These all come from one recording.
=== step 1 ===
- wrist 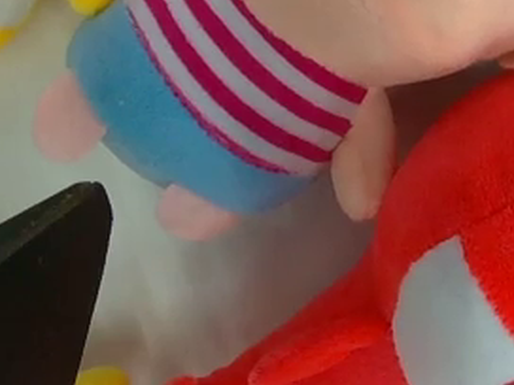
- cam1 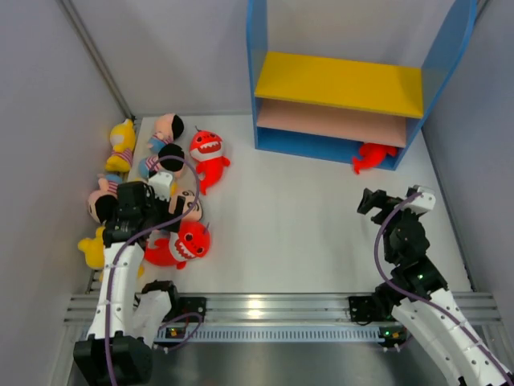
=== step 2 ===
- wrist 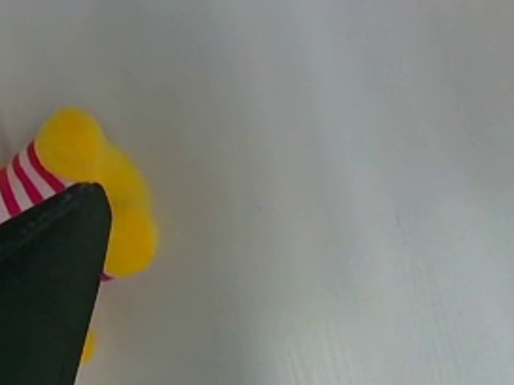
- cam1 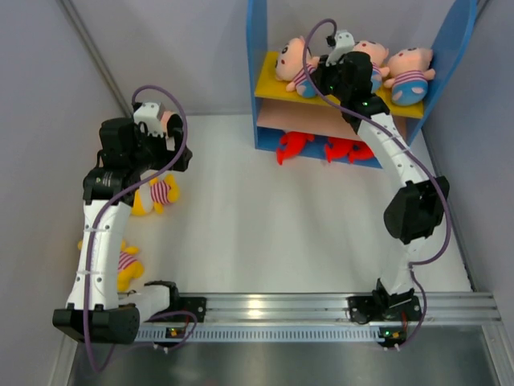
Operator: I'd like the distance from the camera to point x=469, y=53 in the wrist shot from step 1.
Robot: I'd estimate 194 mm.
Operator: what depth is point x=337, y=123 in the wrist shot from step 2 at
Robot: It's about 460 mm away.
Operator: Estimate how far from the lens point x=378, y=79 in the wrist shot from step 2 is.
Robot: 462 mm or so.
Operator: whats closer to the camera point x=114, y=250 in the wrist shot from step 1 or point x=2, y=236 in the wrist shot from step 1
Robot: Point x=2, y=236 in the wrist shot from step 1, by the look of it.
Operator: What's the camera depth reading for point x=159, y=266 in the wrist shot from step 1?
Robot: It's about 301 mm away.
